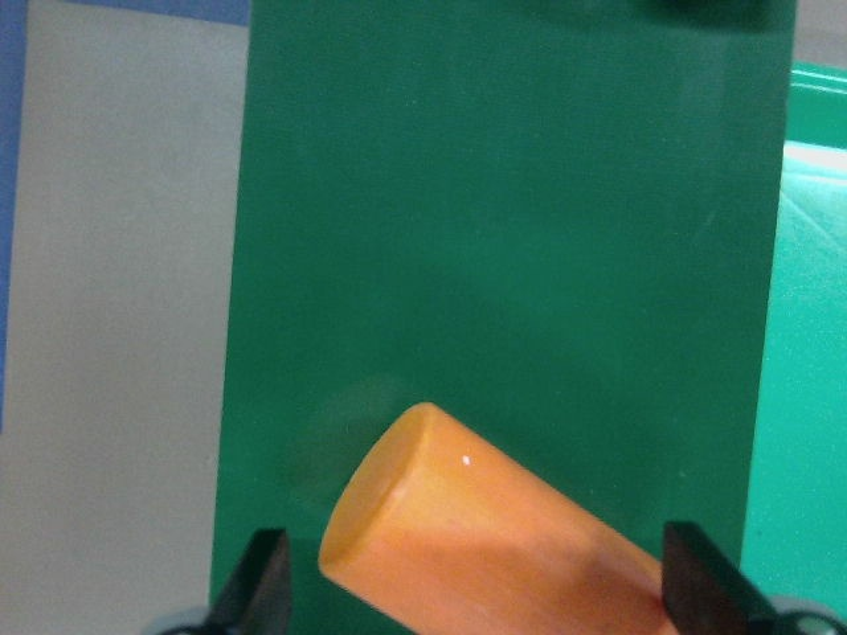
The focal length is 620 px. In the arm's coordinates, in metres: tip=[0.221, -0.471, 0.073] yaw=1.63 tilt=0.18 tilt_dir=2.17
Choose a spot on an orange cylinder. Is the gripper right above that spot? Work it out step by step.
Orange cylinder: pixel (447, 536)
Going straight down, the gripper lands at: (471, 539)
Offset right in the image: about -0.011 m
Offset up in the image: about 0.012 m
Image right, in the arm's axes = (cos(yaw), sin(yaw)) = (cos(1.63), sin(1.63)) = (-0.059, 0.998)
Image up, in the arm's axes = (-sin(yaw), cos(yaw)) = (-0.998, -0.059)
Move = offset right * image right + offset up * image up = -0.011 * (-0.059, 0.998) + 0.012 * (-0.998, -0.059) = (-0.011, -0.012) m
Goal = tip + move = (0.221, -0.471) + (-0.011, -0.012) = (0.210, -0.483) m
Distance to move = sqrt((-0.011)^2 + (-0.012)^2) = 0.016 m
Lined up (within 0.02 m)? 0.016 < 0.02, so yes
